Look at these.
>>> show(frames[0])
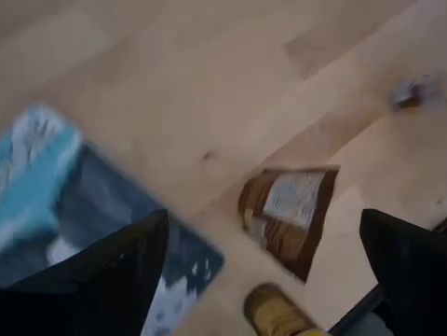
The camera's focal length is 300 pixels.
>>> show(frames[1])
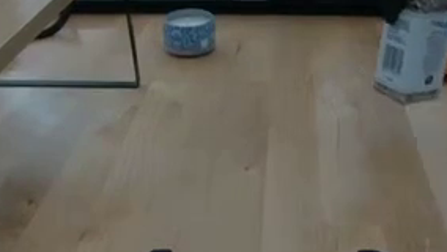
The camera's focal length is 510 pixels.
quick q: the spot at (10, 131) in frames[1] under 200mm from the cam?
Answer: No.
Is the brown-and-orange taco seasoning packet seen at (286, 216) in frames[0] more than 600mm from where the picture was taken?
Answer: No.
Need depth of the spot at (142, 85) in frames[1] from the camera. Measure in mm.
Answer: 560
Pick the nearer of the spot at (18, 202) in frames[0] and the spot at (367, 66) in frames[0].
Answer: spot at (18, 202) in frames[0]
